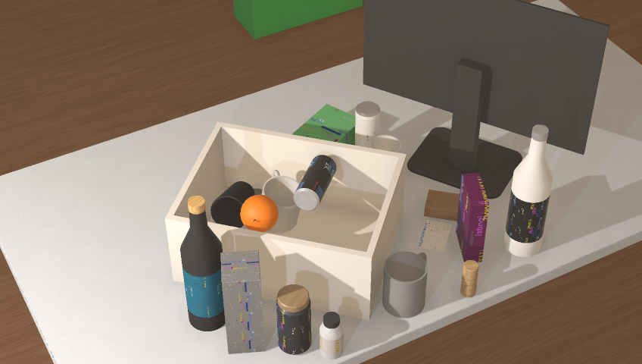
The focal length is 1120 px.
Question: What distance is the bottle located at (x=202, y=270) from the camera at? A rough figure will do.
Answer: 2.0 m.

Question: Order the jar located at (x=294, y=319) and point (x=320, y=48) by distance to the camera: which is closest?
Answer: The jar located at (x=294, y=319).

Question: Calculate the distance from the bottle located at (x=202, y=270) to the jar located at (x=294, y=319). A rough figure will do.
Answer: 0.2 m.

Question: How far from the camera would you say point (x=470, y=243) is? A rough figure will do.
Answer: 2.2 m.

